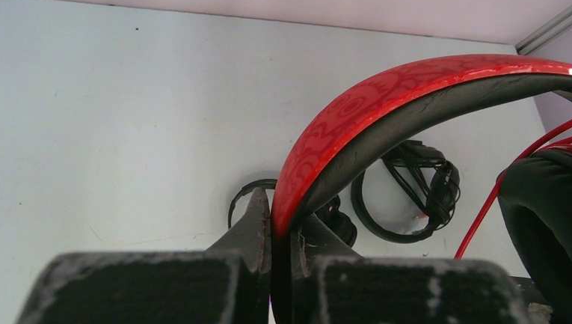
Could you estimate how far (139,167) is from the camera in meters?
0.476

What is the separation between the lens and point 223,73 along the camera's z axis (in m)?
0.556

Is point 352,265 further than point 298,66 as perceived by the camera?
No

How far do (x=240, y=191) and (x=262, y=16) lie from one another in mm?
345

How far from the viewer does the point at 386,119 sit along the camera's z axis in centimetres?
9.0

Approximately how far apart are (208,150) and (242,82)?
0.139 meters

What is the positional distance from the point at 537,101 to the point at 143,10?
85.8 centimetres

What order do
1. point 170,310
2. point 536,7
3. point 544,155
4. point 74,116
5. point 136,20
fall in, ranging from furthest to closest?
point 536,7 > point 136,20 > point 74,116 > point 544,155 > point 170,310

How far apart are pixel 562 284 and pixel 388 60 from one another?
0.589 metres

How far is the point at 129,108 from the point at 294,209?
1.585 feet

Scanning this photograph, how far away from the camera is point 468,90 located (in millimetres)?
89

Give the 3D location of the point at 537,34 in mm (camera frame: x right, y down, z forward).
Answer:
(580, -293, 727)

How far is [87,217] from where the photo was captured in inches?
17.34

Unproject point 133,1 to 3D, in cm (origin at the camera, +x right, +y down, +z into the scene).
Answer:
(-26.4, -27.6, 54.9)

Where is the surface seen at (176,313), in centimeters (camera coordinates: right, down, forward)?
(-1.0, 1.5, 3.1)

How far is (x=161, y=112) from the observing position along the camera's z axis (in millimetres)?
510

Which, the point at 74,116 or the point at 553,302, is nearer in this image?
the point at 553,302

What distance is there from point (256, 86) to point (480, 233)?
18.89 inches

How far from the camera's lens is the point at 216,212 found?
1.581 feet

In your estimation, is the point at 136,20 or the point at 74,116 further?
the point at 136,20

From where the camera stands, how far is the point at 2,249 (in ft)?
1.337

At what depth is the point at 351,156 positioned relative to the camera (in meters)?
0.093

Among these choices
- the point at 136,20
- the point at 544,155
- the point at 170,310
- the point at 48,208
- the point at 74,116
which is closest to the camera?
the point at 170,310
